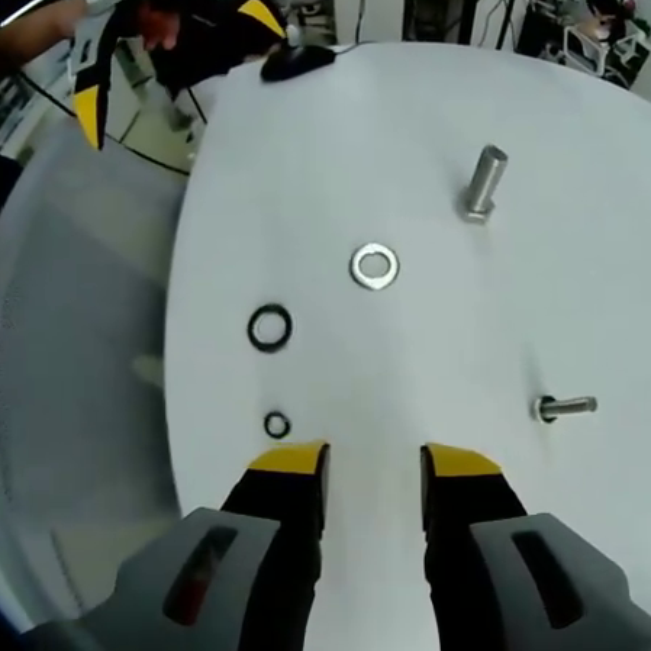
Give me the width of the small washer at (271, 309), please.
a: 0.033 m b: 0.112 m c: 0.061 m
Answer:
a: 0.033 m
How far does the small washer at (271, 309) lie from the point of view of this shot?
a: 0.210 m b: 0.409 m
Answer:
a: 0.210 m
